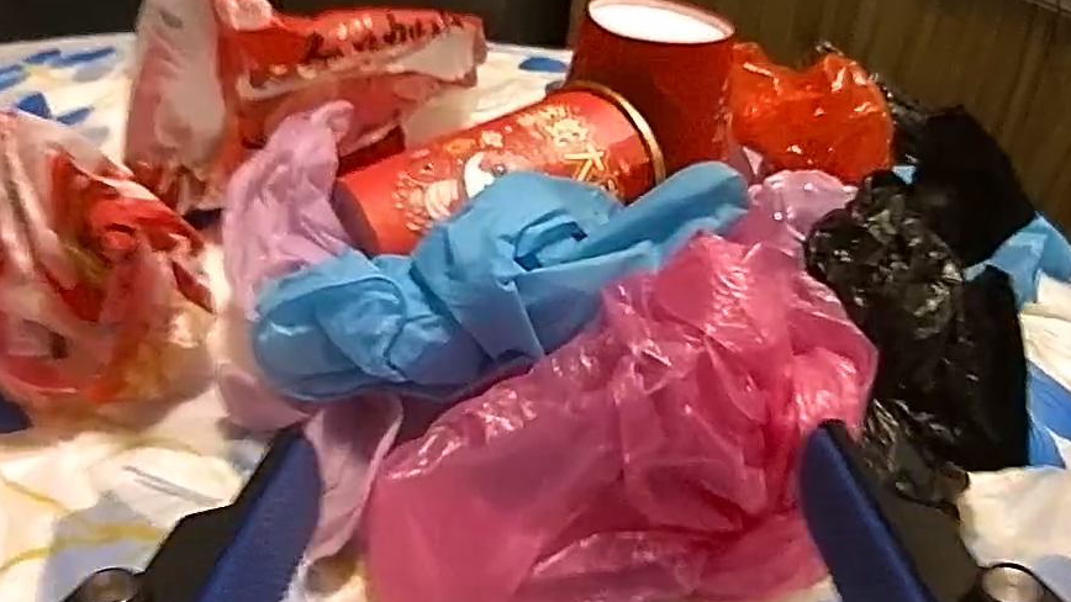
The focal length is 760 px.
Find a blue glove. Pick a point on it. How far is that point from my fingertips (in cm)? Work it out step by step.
Where the fingertips would meet: pixel (560, 443), depth ≈ 13.1 cm
Blue glove: pixel (484, 275), depth ≈ 16.0 cm
Ahead = object depth − fingertip depth = 16.0 − 13.1 = 2.9 cm
Right of the fingertips ≈ -1.6 cm
Down from the fingertips ≈ -2.9 cm
Total distance = √(ahead² + right² + down²) = √(2.9² + (-1.6)² + (-2.9)²) = 4.4 cm
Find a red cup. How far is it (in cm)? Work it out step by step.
Location: (657, 65)
Edges: (571, 65), (730, 99)
Span in the image = √((730 − 571)² + (99 − 65)²) = 163 px
Physical span ≈ 5.5 cm
Depth = focal length × physical span / span in the image = 760 × 5.5 / 163 = 25.6 cm
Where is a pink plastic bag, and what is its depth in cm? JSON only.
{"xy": [620, 448], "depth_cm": 13.6}
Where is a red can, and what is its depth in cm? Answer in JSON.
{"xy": [533, 144], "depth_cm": 21.1}
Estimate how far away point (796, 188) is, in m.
0.254
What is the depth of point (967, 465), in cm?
16.8
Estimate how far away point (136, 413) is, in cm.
18.0
